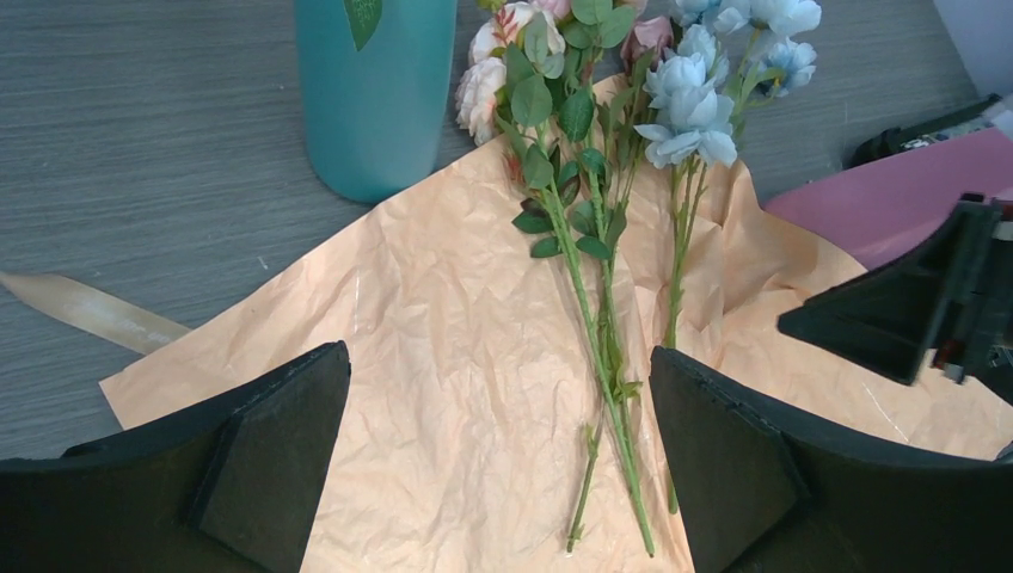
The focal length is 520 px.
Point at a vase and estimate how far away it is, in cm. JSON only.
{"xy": [378, 88], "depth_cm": 27.0}
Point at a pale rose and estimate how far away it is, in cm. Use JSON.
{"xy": [483, 78], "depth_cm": 39.3}
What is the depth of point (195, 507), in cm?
7.5
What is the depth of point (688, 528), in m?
0.117
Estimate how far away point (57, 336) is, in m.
0.321
